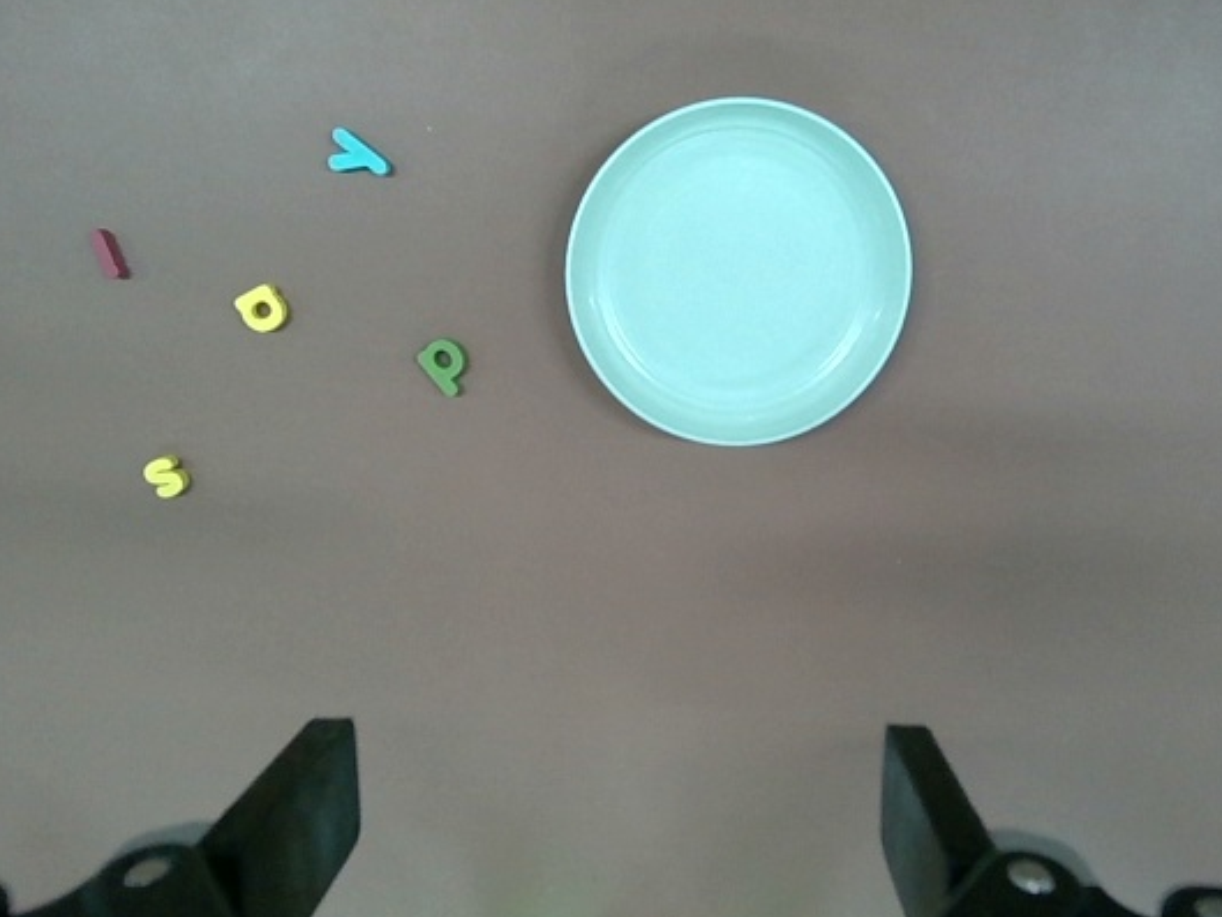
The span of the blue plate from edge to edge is 19.7 cm.
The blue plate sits 52.8 cm from the camera.
